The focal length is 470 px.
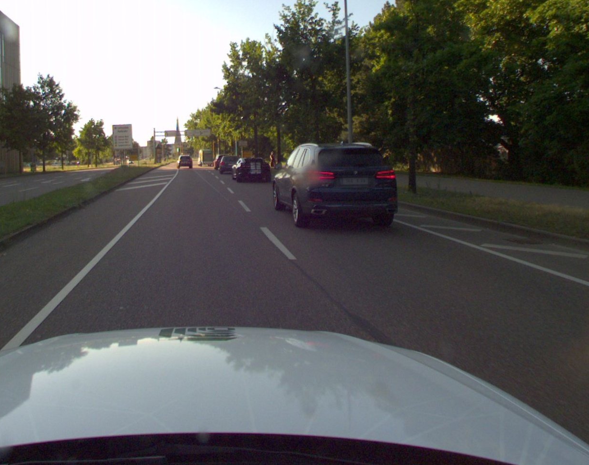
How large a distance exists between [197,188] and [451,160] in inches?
890

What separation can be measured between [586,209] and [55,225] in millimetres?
11402

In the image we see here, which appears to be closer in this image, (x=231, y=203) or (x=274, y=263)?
(x=274, y=263)

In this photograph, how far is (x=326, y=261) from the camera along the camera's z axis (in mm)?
7019

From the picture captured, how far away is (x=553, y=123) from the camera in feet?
54.6

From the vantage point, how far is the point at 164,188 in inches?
805

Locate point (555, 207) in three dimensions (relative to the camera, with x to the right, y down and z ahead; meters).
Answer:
(5.61, -0.69, 12.08)

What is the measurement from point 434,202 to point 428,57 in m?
4.11

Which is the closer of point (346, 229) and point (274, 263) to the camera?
point (274, 263)

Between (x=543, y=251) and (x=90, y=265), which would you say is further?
(x=543, y=251)

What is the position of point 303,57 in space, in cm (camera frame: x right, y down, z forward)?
(39, -880, 2345)

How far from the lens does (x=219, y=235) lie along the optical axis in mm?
8755

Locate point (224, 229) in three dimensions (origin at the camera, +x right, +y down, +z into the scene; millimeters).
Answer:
(-1468, -52, 9443)

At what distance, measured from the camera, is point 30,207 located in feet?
34.5

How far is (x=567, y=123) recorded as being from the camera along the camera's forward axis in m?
16.7

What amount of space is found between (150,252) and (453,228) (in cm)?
599

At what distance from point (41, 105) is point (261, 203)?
153ft

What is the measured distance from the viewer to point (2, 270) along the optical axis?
5.72 meters

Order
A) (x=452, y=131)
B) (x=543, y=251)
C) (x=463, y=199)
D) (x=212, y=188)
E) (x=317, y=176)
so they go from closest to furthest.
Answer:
(x=543, y=251)
(x=317, y=176)
(x=463, y=199)
(x=212, y=188)
(x=452, y=131)

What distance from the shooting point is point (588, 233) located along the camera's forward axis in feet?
29.0

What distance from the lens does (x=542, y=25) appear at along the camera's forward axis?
73.1 ft

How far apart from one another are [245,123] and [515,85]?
31514 millimetres

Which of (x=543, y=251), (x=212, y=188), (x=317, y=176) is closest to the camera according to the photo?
(x=543, y=251)
